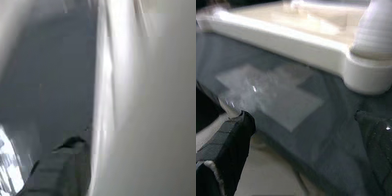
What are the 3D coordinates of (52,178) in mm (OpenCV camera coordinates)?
(-11, 20, 74)

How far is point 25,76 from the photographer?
36.3 cm

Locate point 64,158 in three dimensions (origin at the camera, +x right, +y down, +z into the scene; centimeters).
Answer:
(-0.9, 1.7, 8.4)

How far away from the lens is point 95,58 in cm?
37.8

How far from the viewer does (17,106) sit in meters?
0.316

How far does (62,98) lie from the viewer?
0.321 metres

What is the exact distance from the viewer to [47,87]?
13.38 inches

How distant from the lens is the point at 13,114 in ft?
1.011

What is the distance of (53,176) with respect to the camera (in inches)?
2.95

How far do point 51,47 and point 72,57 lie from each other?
41 millimetres

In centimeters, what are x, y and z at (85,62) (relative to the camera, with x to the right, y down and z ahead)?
(-1.4, -4.3, 37.3)

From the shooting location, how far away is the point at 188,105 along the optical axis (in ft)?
0.280

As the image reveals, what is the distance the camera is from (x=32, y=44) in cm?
42.6
